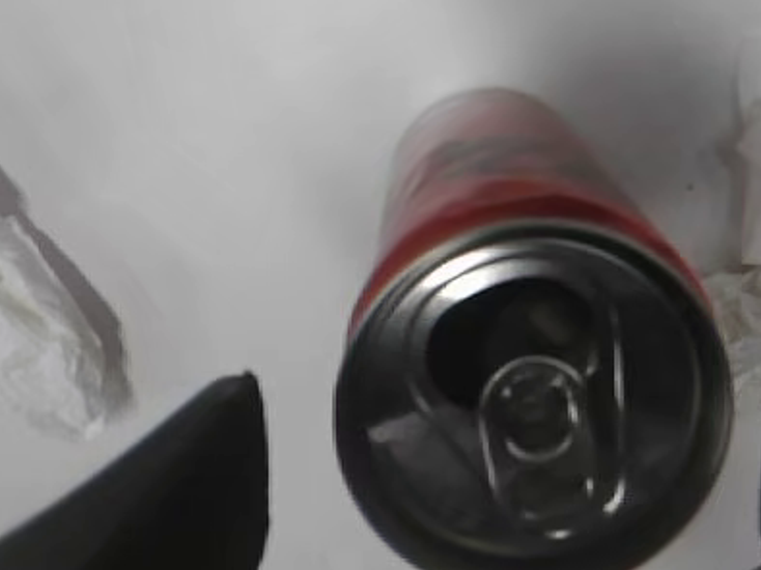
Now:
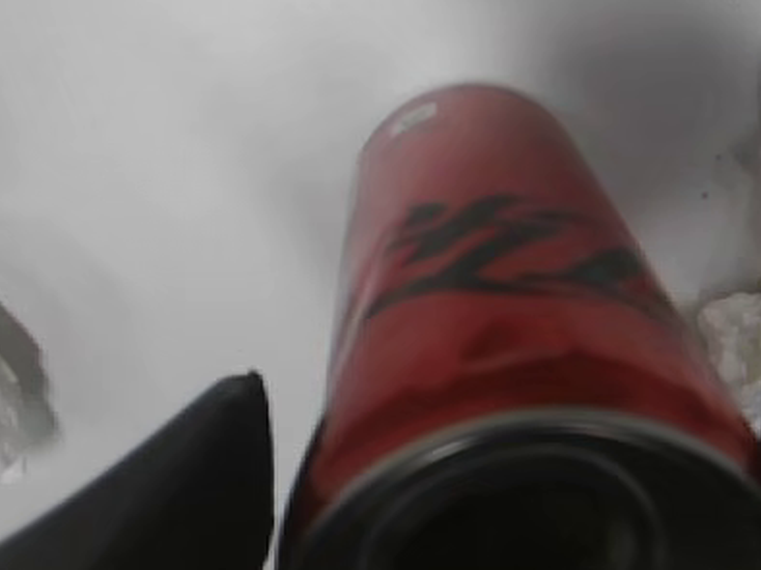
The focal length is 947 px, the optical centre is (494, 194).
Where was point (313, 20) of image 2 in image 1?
[356, 38]
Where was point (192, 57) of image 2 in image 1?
[255, 69]
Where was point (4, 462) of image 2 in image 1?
[90, 415]
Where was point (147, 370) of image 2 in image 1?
[210, 341]
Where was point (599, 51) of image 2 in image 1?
[595, 62]
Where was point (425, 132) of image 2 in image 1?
[449, 117]
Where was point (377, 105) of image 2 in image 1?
[408, 109]
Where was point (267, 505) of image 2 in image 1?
on the gripper
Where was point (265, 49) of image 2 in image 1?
[316, 62]
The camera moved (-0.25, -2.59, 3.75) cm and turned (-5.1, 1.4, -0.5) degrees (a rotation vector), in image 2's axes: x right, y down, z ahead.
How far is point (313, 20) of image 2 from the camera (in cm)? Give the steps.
Match in image 1: (356, 38)
Lens distortion: small
Without the rotation = (356, 38) rotated by (5.1, -1.4, 0.5) degrees = (331, -52)
Shift in y = -52 - 20 = -72 px
Pixels from centre = -52 - 194 = -246 px
Depth = (focal length × move down - pixels from centre × move ahead) / shift = (947 × (-2.59) - (-246) × 3.75) / (-72) = (-2452.73 - (-922.5)) / (-72) = -1530.23 / (-72) = 21.3 cm
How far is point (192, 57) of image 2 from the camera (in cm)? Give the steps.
Match in image 1: (255, 69)
Lens distortion: small
Without the rotation = (255, 69) rotated by (5.1, -1.4, 0.5) degrees = (228, -21)
Shift in y = -21 - 57 = -78 px
Pixels from centre = -21 - 194 = -215 px
Depth = (focal length × move down - pixels from centre × move ahead) / shift = (947 × (-2.59) - (-215) × 3.75) / (-78) = (-2452.73 - (-806.25)) / (-78) = -1646.48 / (-78) = 21.1 cm
